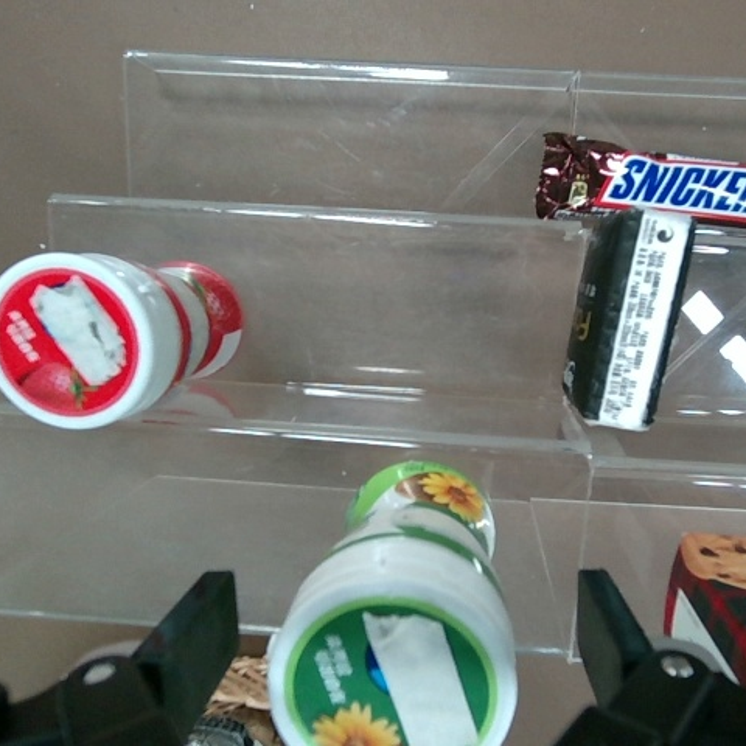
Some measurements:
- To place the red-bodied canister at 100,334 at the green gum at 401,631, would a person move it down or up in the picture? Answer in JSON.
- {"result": "down"}
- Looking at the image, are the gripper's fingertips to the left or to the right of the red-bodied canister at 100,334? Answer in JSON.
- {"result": "right"}
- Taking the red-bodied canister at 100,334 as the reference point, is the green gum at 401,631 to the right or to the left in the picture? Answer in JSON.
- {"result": "right"}
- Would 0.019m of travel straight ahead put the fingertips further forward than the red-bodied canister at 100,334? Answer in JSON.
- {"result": false}
